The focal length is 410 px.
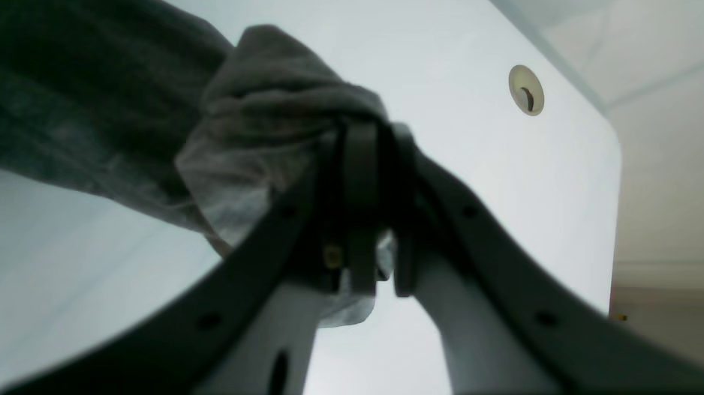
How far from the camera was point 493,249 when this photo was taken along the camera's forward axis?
72 millimetres

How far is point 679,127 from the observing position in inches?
24.23

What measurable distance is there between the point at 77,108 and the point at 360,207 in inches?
7.28

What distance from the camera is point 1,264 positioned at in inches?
8.60

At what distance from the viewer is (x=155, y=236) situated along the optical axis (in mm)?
253

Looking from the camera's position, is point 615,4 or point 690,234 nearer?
point 615,4

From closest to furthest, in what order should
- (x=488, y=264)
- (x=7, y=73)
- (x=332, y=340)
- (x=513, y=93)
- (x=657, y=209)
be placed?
(x=488, y=264)
(x=7, y=73)
(x=332, y=340)
(x=513, y=93)
(x=657, y=209)

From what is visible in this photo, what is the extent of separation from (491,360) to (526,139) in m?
0.441

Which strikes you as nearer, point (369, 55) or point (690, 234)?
point (369, 55)

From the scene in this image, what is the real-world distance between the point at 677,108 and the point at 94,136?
2.421ft

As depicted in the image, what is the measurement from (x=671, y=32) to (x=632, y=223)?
1.677ft

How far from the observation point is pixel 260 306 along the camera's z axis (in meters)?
0.064

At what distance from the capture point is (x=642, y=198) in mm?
793

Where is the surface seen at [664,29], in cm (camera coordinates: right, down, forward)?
(40.9, -21.9, 49.7)

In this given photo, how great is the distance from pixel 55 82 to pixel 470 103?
34.5cm

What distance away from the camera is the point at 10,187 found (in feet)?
0.715

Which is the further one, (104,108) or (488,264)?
(104,108)

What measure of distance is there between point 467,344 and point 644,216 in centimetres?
97.2

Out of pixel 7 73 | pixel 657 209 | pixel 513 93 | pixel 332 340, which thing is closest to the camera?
pixel 7 73

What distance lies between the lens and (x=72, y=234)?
0.767 ft

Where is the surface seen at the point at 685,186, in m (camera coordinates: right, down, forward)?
(0.619, -0.020, 0.720)

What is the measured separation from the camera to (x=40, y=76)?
0.204 m

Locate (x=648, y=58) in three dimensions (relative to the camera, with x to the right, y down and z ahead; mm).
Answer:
(416, -194, 537)
